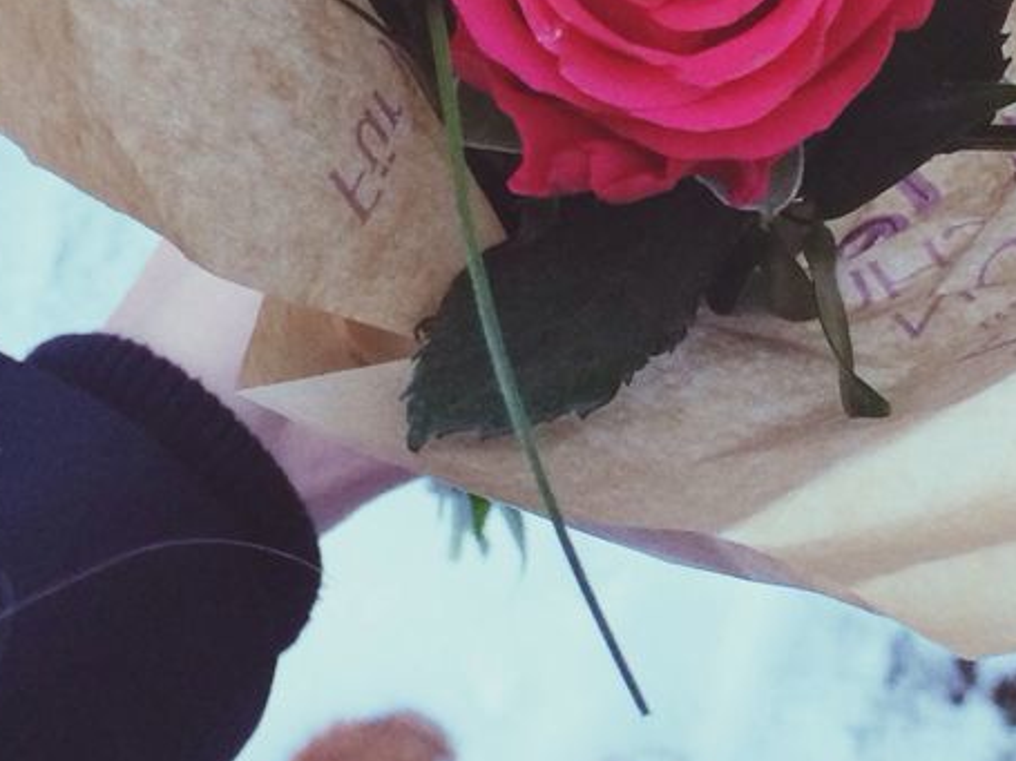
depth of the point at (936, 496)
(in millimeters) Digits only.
622

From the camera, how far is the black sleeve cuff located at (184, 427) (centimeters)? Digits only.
83.9

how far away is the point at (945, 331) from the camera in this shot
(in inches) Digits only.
25.9

